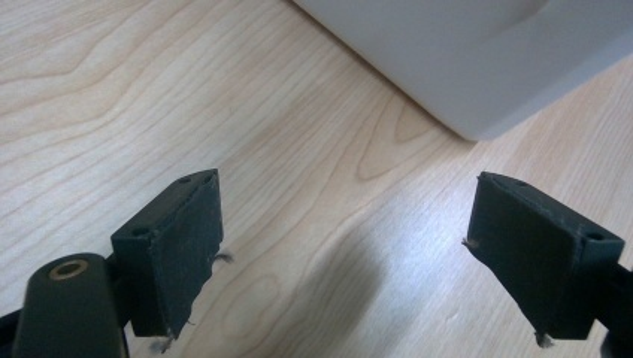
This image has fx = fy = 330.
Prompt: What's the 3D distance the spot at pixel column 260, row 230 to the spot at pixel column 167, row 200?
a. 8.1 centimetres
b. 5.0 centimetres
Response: b

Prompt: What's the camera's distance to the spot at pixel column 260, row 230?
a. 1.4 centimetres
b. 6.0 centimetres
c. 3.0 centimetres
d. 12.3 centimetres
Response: d

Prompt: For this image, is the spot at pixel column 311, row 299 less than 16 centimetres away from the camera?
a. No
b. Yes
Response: b

